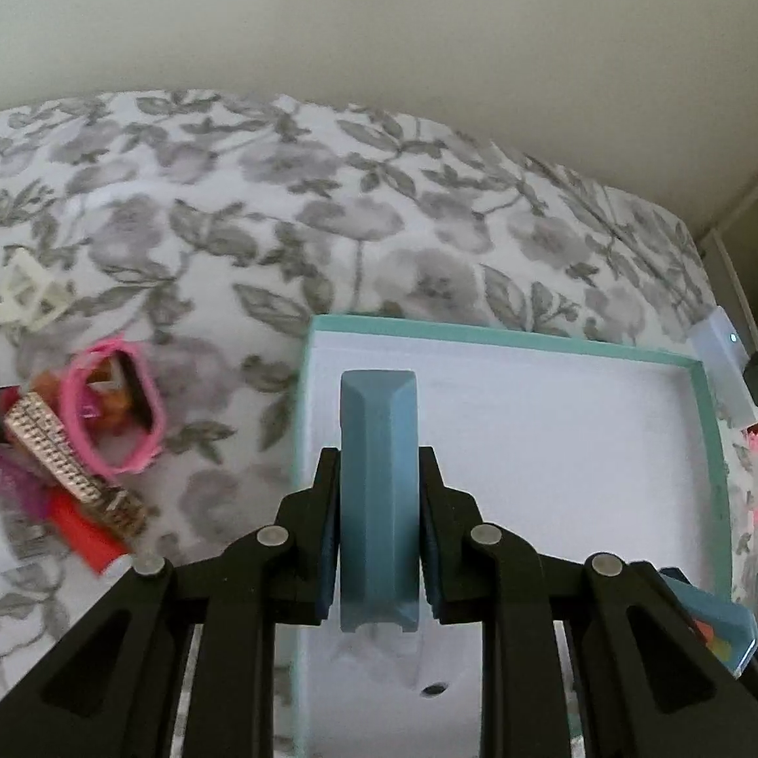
The blue block near 379,402 has a width of 2cm.
The 3D distance between the red tube near 84,535 and the grey floral cloth near 201,221 comes to 20cm.
Of the grey floral cloth near 201,221 and the blue block near 379,402, the shallower in depth is the blue block.
